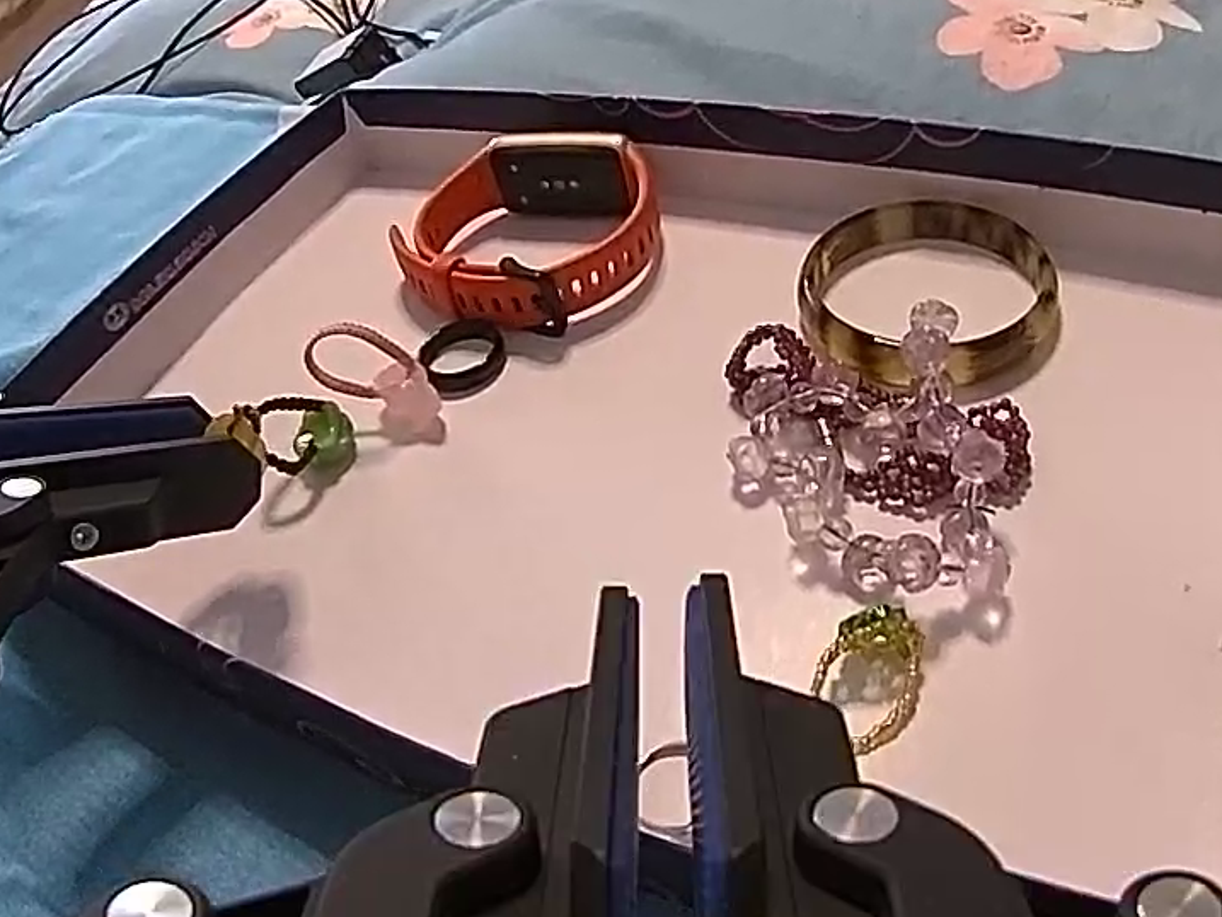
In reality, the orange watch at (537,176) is 2.7 inches wide.
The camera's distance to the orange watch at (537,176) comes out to 11.4 inches.
